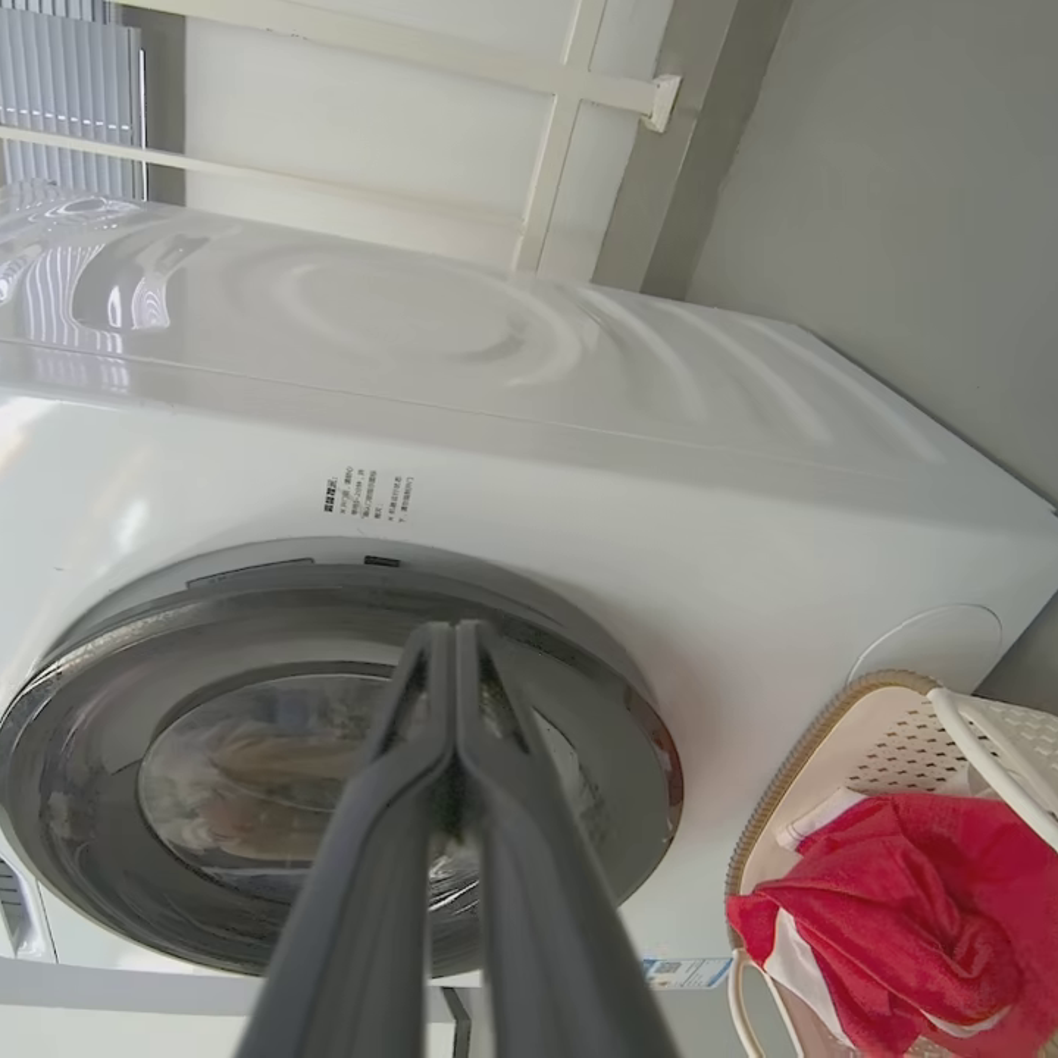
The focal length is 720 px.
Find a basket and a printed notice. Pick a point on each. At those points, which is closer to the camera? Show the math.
Basket: at (905, 736), depth ~ 46.9 cm
Printed notice: at (369, 494), depth ~ 39.0 cm
Comparison: 39.0 < 46.9
Closer: printed notice
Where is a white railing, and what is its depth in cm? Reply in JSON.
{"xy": [559, 78], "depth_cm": 100.1}
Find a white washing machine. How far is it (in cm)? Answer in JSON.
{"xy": [155, 445], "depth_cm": 37.5}
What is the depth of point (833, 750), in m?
0.490
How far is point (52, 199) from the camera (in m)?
0.646
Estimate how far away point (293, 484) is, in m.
0.386
